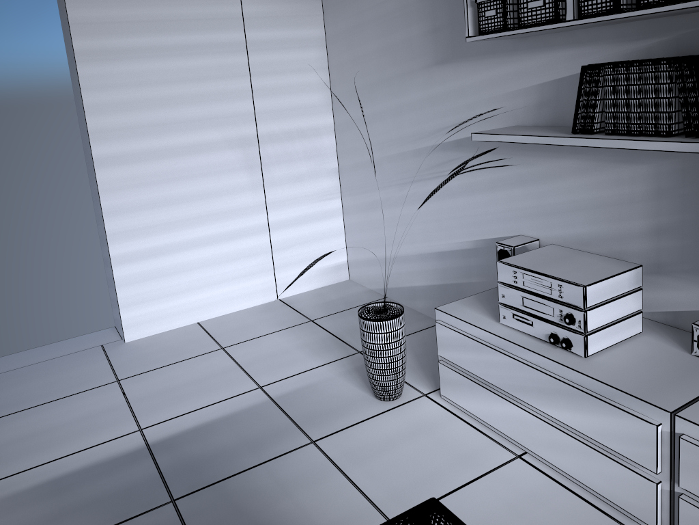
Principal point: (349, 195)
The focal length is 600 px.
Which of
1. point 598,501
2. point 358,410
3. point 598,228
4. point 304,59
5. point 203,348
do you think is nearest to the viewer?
point 598,501

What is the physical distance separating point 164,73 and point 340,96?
120 centimetres

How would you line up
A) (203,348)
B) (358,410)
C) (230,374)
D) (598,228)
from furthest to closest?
1. (203,348)
2. (230,374)
3. (358,410)
4. (598,228)

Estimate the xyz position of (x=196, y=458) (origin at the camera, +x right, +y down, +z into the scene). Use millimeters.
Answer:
(-648, 1114, 2554)

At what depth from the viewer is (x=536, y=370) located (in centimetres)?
222

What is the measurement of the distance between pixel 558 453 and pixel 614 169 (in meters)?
1.12

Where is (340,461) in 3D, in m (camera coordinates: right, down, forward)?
(-0.04, 1.08, 2.44)

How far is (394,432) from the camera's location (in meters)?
2.60

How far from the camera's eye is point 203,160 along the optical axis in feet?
13.0

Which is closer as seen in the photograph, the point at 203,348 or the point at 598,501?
the point at 598,501

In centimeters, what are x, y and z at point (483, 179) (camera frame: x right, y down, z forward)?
(70, -8, 314)

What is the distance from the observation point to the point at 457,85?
3.18 meters

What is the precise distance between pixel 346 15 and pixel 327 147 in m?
0.95

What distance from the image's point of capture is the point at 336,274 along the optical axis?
181 inches

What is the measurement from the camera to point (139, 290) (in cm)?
385

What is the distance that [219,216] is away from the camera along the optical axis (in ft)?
13.3

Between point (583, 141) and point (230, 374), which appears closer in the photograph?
point (583, 141)

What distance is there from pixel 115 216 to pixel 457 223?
2088 mm

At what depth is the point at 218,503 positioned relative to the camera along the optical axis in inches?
89.0

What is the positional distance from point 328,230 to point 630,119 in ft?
8.90

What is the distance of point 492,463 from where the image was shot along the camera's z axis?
234cm

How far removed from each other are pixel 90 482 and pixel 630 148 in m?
2.45

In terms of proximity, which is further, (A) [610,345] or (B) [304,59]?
(B) [304,59]
